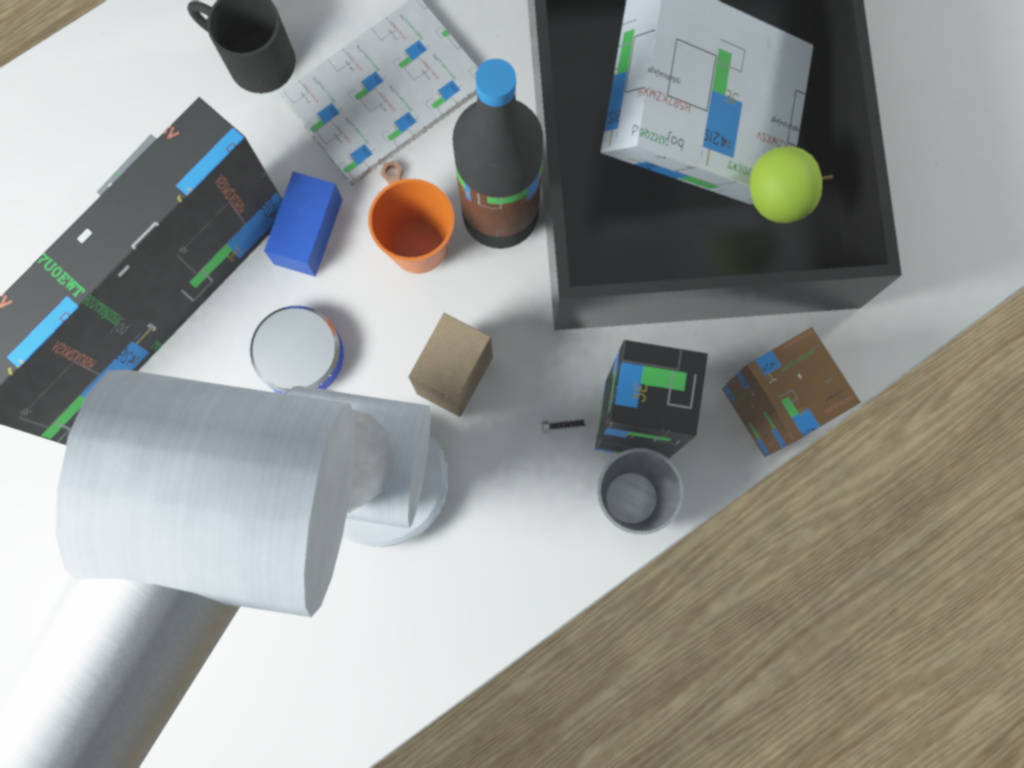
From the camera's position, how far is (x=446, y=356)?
1001 mm

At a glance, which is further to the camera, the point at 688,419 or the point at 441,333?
the point at 441,333

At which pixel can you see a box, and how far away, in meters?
(651,399), 0.901 meters

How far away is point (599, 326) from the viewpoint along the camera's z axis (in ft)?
3.61

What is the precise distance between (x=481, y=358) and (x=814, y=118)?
16.88 inches

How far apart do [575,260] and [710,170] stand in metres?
0.16

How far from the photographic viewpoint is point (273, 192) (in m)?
1.06

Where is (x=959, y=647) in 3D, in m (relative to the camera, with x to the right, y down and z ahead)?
(0.744, 0.438, 1.885)

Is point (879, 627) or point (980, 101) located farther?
point (879, 627)

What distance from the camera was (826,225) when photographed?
111.9cm

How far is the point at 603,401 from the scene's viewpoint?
106.4cm

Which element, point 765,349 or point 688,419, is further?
point 765,349

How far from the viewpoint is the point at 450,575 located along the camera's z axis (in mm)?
1062

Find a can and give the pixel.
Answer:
(296, 349)

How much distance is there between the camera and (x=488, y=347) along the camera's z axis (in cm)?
102.6

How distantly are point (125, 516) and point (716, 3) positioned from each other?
2.494 feet

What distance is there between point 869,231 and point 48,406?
75.0 centimetres

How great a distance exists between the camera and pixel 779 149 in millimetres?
1014

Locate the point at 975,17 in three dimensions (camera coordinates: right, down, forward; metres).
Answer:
(0.475, -0.375, 1.161)
